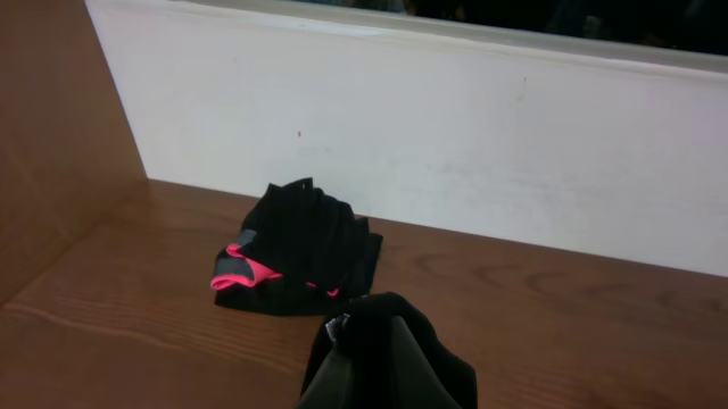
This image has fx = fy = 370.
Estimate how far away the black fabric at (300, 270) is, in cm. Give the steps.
Real size ≈ 20.6 cm
Opposite edges: (285, 314), (327, 195)
Size in pixels = sqrt((327 - 285)^2 + (314 - 195)^2) = 126 px
Distance = focal length * real size / size in pixels = 370 * 20.6 / 126 = 60.5 cm
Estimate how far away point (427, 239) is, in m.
0.736
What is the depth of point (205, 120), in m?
0.698
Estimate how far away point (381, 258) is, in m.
0.685
